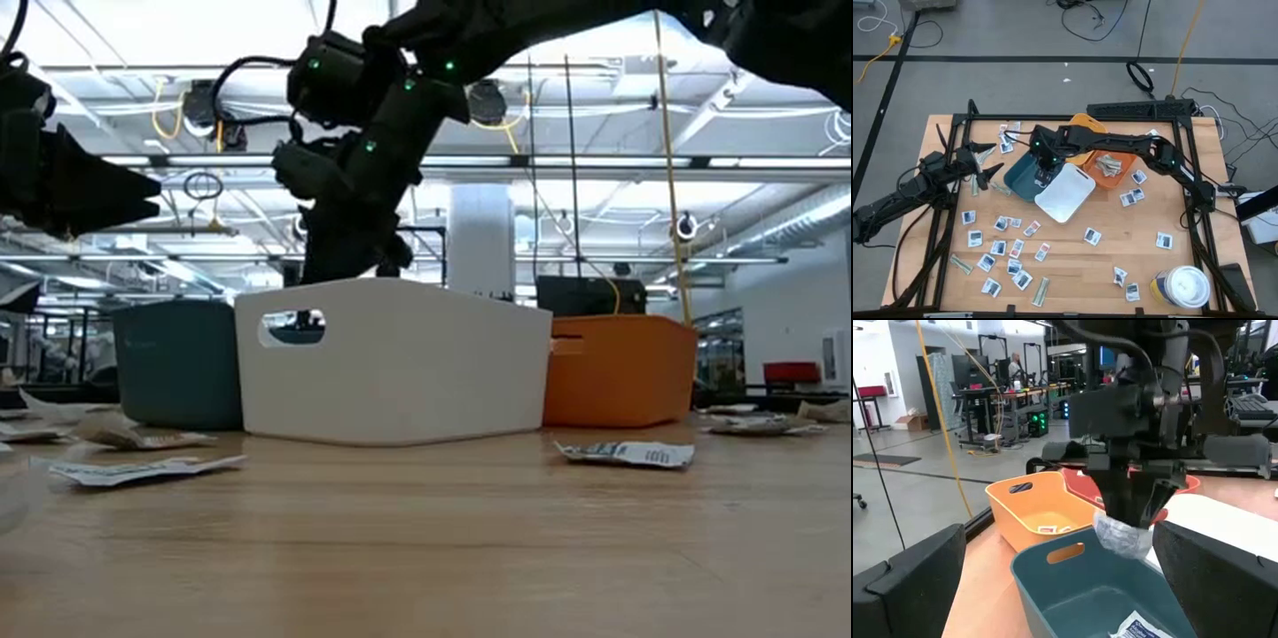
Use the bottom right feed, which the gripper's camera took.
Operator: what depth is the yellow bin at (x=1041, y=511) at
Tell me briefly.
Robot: Around 21.4 in.
